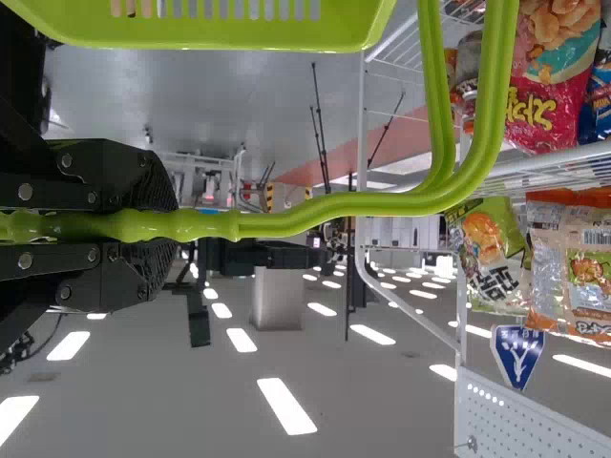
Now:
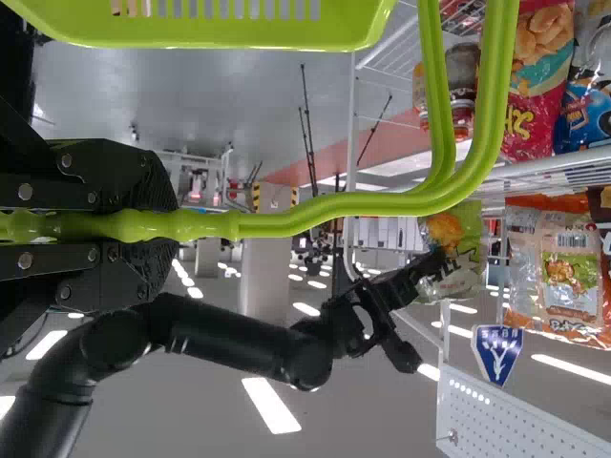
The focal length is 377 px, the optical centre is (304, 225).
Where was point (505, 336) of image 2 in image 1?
[526, 336]
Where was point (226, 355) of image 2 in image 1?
moved
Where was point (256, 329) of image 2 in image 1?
moved
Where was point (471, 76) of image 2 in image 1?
hidden
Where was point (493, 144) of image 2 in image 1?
moved
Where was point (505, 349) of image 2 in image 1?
[526, 350]
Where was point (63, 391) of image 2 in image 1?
moved
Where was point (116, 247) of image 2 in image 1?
on the gripper
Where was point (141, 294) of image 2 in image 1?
on the gripper
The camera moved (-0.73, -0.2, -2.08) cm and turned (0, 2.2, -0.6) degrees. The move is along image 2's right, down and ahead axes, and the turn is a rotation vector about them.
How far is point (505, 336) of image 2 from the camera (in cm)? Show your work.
Match in image 1: (526, 336)
Lens distortion: small
With the camera's turn undone = (526, 336) rotated by (0, -2.2, 0.6) degrees = (506, 336)
Disparity in x = 506 - 505 = 1 px, too small to triangulate
Depth ~ 72.9 cm
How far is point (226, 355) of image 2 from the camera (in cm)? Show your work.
Match in image 1: it moved, so can't triangulate
Depth ~ 47.2 cm
